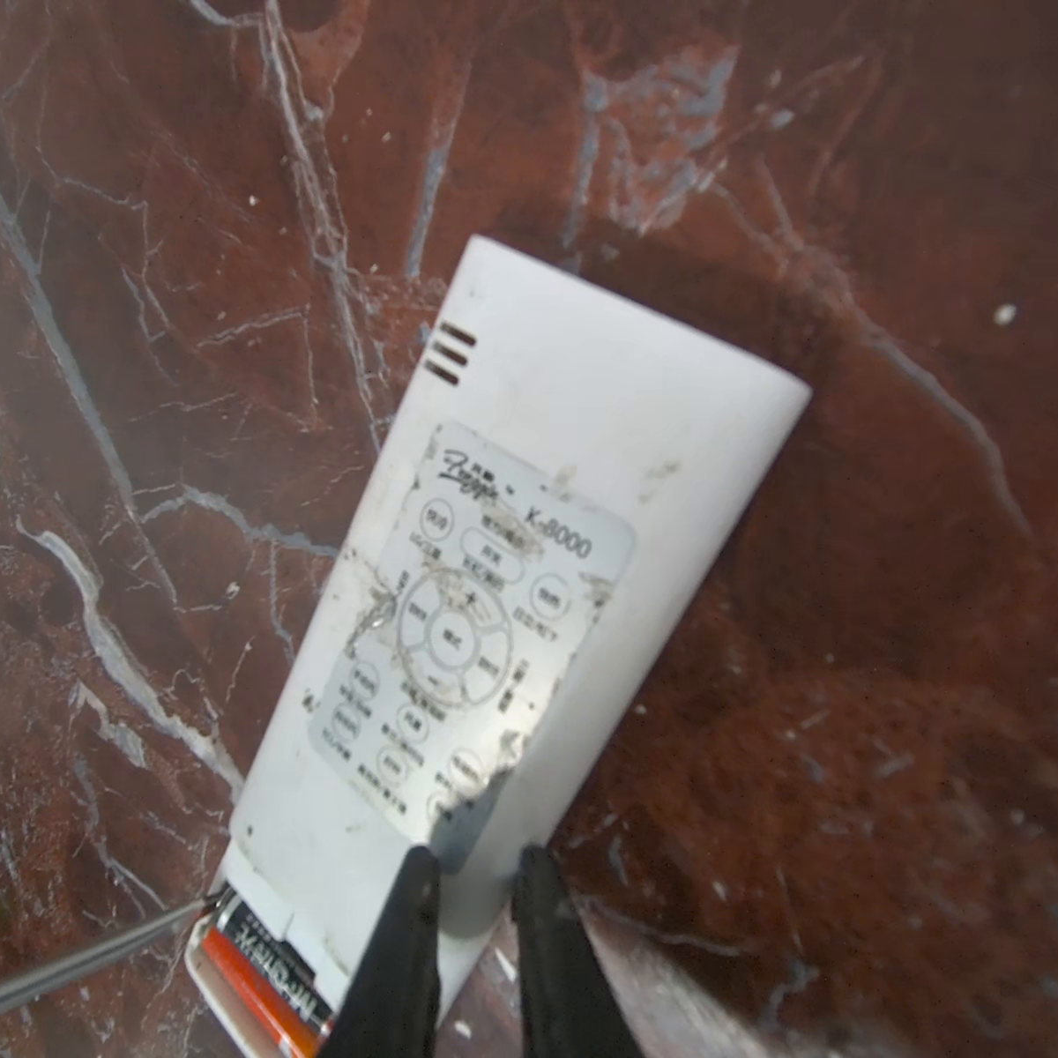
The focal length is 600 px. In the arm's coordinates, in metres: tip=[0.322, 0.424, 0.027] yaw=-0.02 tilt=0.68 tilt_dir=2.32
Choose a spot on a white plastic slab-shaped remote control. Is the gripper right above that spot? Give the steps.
White plastic slab-shaped remote control: pixel (584, 438)
Spot straight below the gripper: (464, 873)
Gap right in the image: about 0.021 m
Gap up in the image: about 0.062 m
Image right, in the arm's axes = (cos(yaw), sin(yaw)) = (cos(-0.02), sin(-0.02)) = (1.000, -0.020)
Image up, in the arm's axes = (-sin(yaw), cos(yaw)) = (0.020, 1.000)
Move = gap right * image right + gap up * image up = 0.021 * (1.000, -0.020) + 0.062 * (0.020, 1.000) = (0.022, 0.062) m
Target = tip + move = (0.322, 0.424) + (0.022, 0.062) = (0.344, 0.486) m
Distance to move = sqrt(0.022^2 + 0.062^2) = 0.066 m
Lined up (within 0.02 m)? 0.066 >= 0.02, so no
